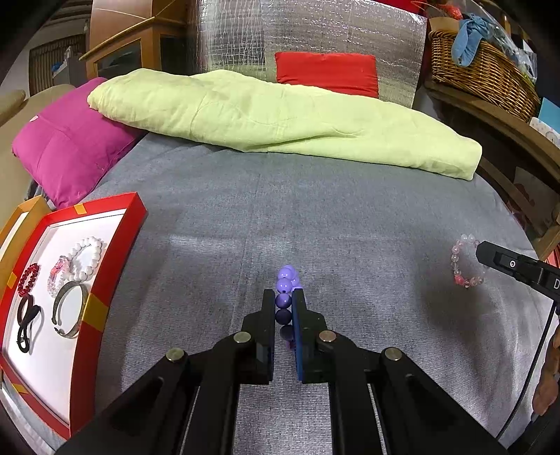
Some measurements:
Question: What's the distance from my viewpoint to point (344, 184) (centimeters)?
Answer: 28.4 centimeters

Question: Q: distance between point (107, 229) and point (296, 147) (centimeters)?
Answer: 31.6 centimeters

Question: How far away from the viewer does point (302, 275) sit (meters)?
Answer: 0.184 meters

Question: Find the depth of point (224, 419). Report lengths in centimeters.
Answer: 4.1 centimeters

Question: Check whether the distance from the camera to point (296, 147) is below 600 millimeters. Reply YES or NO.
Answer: YES

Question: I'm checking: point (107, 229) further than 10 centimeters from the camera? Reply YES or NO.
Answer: YES

